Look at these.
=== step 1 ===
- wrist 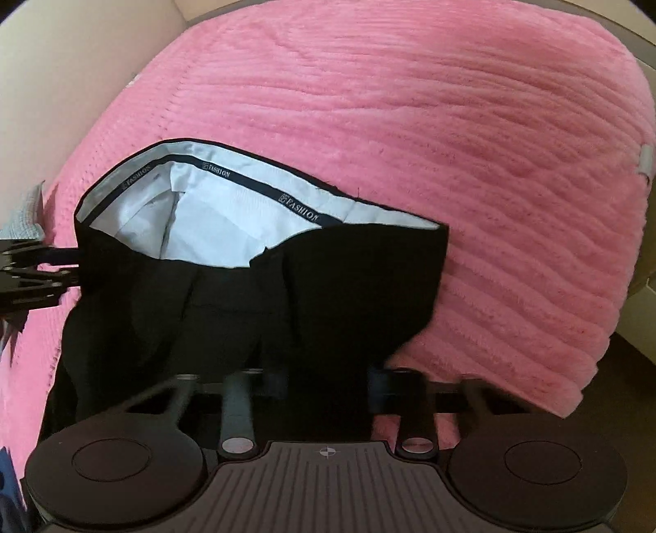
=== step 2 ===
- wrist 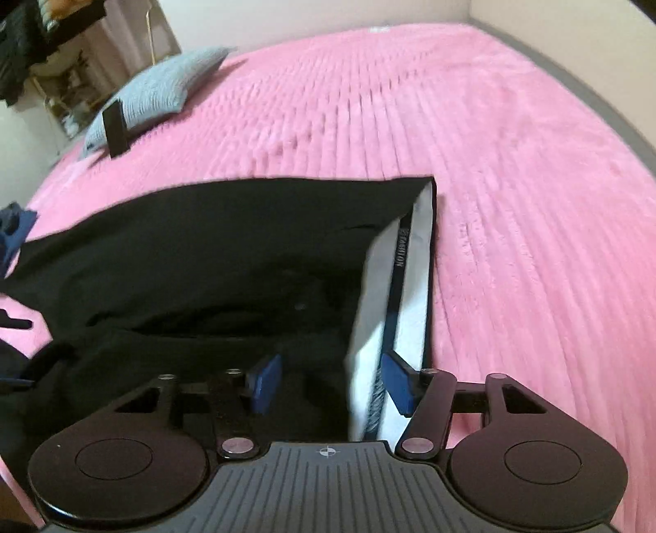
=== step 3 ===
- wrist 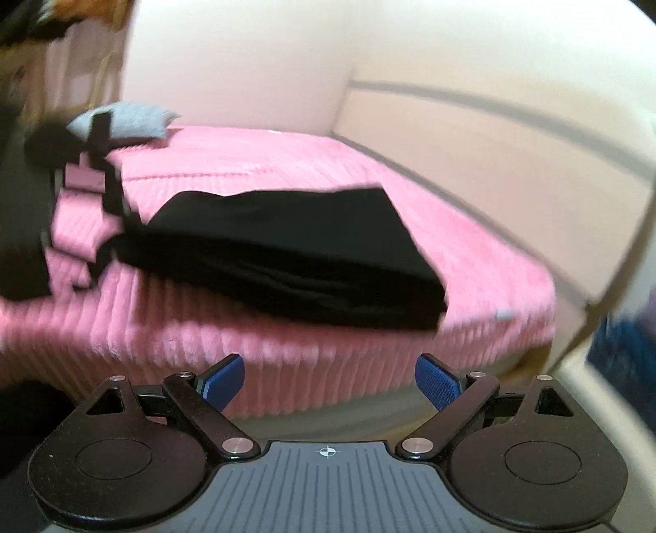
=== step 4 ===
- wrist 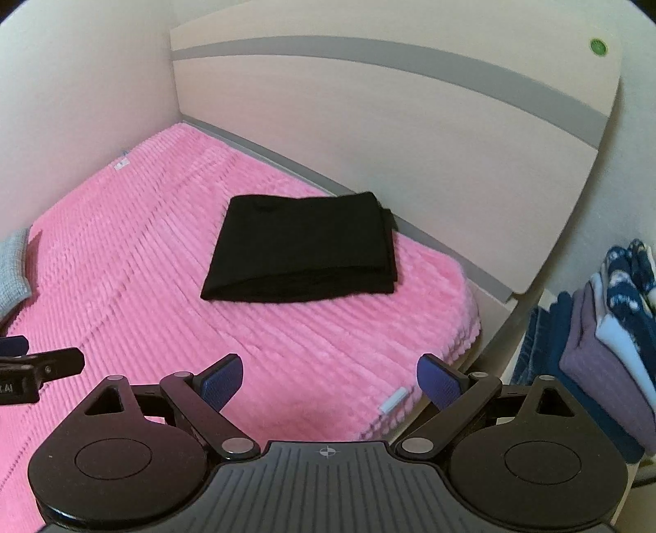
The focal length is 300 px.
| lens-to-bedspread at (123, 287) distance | 57 cm |
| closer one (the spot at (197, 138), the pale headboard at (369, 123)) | the pale headboard at (369, 123) |
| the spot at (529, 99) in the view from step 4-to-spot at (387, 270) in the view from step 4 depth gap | 23 cm |
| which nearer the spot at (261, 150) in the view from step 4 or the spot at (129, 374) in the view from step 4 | the spot at (129, 374) in the view from step 4 |
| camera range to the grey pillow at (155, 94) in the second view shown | 53 cm |
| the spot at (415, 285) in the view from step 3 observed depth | 28 cm |
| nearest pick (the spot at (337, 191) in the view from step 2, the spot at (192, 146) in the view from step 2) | the spot at (337, 191) in the view from step 2 |
